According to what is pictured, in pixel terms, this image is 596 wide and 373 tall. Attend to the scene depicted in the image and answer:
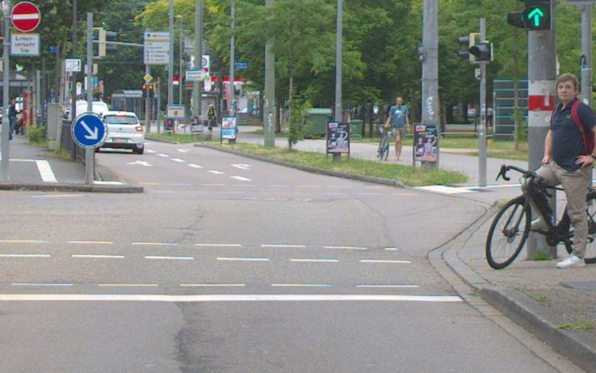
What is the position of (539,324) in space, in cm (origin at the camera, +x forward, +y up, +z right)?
(1532, -91, 160)

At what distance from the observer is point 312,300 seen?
1689 centimetres

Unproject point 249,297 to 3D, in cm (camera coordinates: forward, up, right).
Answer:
(1727, -83, -36)

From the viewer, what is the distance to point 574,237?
21690 mm

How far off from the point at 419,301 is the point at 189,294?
5.86 feet

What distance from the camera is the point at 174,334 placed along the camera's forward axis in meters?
14.4

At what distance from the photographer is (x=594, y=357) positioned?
13.2 meters

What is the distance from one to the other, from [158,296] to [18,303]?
1.16 meters

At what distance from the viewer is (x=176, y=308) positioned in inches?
636

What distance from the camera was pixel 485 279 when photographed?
19.2 m

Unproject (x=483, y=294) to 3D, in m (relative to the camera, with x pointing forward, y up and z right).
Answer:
(17.71, -0.82, 1.43)

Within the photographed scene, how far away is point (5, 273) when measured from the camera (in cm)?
1917

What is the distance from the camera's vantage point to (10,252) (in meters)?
21.7

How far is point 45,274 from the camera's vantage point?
62.9ft
